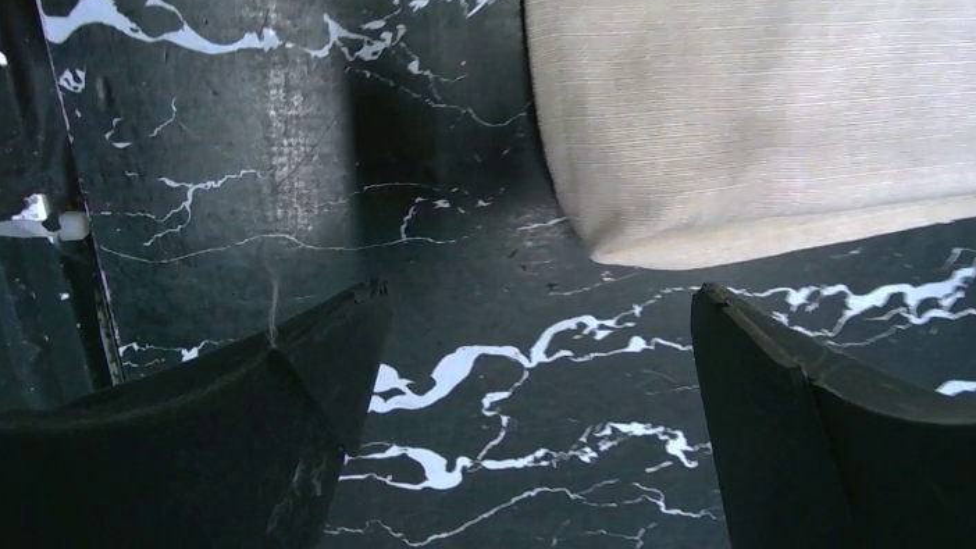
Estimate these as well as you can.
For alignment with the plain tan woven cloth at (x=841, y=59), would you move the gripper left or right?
Right

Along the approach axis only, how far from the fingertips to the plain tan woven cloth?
3.4 in

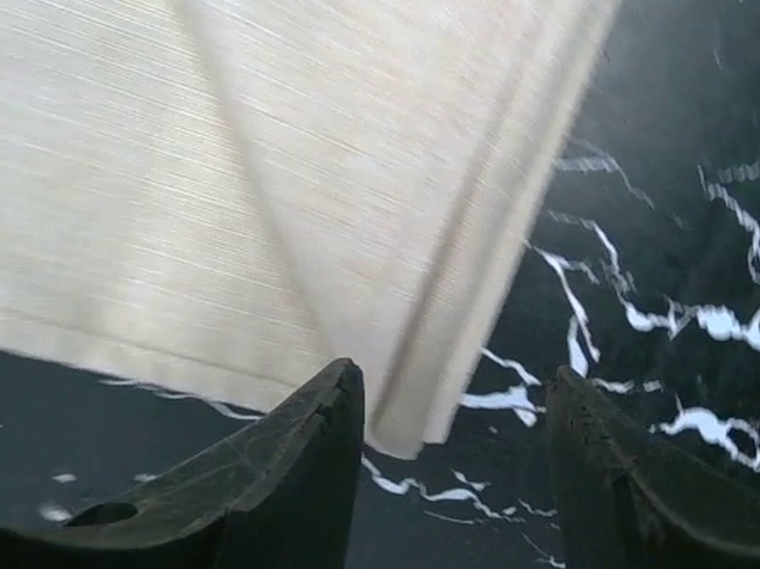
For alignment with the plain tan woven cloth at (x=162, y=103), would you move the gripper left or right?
Left

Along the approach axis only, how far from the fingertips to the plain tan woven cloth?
2.8 in

